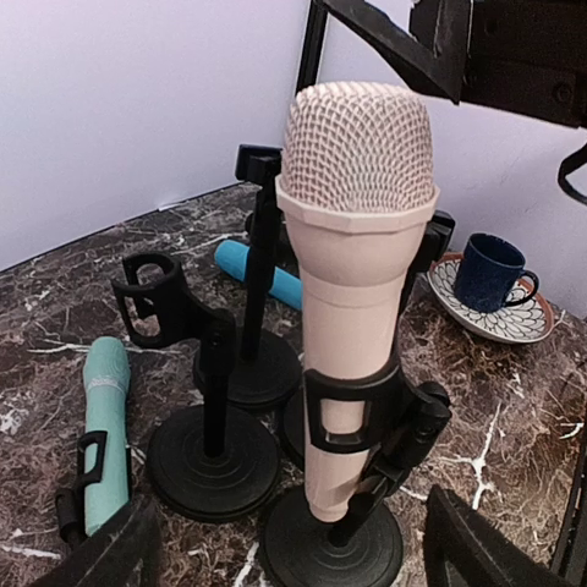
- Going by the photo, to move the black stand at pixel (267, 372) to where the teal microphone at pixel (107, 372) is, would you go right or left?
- left
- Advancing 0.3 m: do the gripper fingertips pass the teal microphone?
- yes
